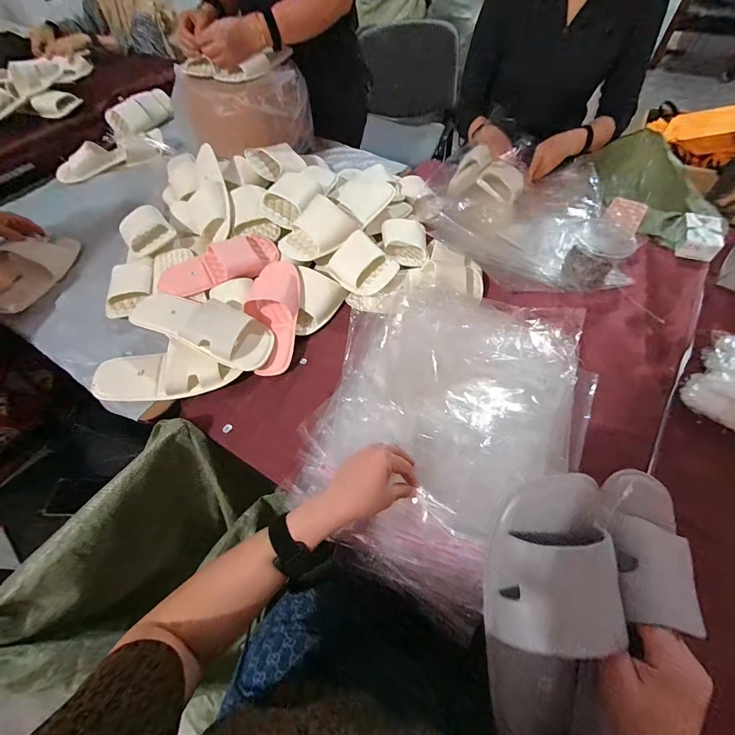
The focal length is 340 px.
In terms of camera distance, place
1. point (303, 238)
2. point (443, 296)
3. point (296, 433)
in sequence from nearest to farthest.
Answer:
point (296, 433), point (443, 296), point (303, 238)

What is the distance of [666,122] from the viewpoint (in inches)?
58.73

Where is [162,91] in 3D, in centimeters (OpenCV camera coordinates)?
(-77.2, -104.2, 128.4)

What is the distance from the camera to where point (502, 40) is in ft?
2.960

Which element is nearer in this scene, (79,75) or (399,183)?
(399,183)

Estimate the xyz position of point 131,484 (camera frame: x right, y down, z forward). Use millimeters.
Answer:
(-371, 184, 535)

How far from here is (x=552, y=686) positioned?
316 millimetres

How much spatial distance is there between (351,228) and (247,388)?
391 millimetres

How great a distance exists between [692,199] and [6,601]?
1591 mm

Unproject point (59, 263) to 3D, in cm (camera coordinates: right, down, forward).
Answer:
(-76.9, -25.9, 84.9)

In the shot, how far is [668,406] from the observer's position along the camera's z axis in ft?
1.787

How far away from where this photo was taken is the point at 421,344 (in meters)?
0.570

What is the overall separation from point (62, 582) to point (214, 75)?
1153mm

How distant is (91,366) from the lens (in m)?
0.662

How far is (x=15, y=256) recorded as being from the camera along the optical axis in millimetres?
786

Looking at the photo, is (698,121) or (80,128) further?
(698,121)

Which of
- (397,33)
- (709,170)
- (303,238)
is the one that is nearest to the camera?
(303,238)

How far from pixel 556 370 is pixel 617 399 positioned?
4.74 inches

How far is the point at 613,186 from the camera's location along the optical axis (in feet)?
3.611

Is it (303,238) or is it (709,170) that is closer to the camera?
(303,238)

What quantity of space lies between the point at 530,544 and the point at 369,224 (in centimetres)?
65.8

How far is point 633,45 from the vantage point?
86.3 cm

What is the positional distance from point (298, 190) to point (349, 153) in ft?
1.513
